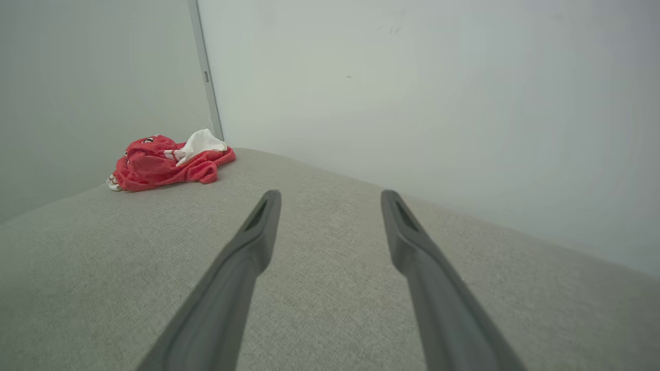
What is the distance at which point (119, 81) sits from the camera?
28.21 inches

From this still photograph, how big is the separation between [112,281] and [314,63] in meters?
0.60

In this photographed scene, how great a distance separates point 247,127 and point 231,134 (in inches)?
4.86

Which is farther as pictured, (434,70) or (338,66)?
(338,66)

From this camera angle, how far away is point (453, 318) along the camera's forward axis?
2.31 inches

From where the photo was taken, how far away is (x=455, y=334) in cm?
5.6

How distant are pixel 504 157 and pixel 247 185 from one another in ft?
1.52

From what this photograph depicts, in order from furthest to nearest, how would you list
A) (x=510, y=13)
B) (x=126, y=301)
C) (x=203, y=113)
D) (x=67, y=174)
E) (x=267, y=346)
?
1. (x=203, y=113)
2. (x=67, y=174)
3. (x=510, y=13)
4. (x=126, y=301)
5. (x=267, y=346)

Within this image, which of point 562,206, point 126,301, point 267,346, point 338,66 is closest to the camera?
point 267,346

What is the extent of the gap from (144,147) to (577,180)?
2.331ft

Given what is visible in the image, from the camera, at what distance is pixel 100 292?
0.23m

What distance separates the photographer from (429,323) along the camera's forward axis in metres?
0.06

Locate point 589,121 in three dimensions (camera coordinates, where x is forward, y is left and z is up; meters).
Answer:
(0.368, -0.402, 0.094)

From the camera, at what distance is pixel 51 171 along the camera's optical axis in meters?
0.65

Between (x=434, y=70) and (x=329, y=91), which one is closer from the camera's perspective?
(x=434, y=70)

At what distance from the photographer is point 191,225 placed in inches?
12.51

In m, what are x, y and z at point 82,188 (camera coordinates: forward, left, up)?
(0.718, 0.727, -0.018)

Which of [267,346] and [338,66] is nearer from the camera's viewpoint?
[267,346]

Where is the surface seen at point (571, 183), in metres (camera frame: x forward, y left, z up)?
(0.408, -0.411, -0.002)

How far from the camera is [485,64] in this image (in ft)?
1.40

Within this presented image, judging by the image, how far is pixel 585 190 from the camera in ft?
1.31

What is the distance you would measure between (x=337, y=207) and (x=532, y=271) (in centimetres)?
23.0

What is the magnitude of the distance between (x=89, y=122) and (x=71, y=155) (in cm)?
10.3
